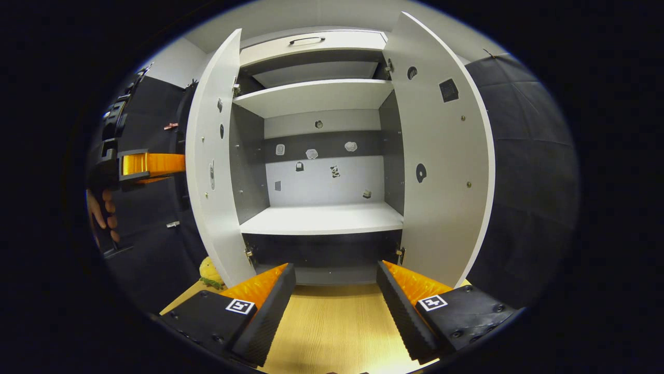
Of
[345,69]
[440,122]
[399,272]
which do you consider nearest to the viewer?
[399,272]

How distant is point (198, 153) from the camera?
0.26m

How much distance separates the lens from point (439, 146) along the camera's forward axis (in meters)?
0.22

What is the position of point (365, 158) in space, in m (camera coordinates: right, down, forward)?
(0.130, -0.145, 0.634)

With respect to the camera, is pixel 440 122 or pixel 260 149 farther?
pixel 260 149

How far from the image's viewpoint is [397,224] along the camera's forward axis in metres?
0.41

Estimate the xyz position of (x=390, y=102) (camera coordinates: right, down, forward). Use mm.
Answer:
(187, -325, 444)

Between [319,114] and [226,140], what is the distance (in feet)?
1.28

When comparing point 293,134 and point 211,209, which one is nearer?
point 211,209

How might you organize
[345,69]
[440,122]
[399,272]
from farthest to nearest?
[345,69]
[440,122]
[399,272]

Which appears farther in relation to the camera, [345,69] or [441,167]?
[345,69]

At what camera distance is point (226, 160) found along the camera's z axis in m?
0.38

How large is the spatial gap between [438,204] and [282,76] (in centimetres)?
71.5

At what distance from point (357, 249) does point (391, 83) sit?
0.67m

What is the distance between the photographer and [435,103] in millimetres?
197

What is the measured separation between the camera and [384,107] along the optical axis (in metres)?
0.52

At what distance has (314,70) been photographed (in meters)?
0.48

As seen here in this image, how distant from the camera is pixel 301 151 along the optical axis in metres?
0.63

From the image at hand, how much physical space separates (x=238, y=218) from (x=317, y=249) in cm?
34.5

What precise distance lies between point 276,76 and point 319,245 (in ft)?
2.68

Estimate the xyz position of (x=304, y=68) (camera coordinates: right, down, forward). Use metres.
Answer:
(-0.109, -0.525, 0.455)

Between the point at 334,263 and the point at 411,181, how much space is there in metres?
0.40

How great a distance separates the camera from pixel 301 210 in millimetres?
593
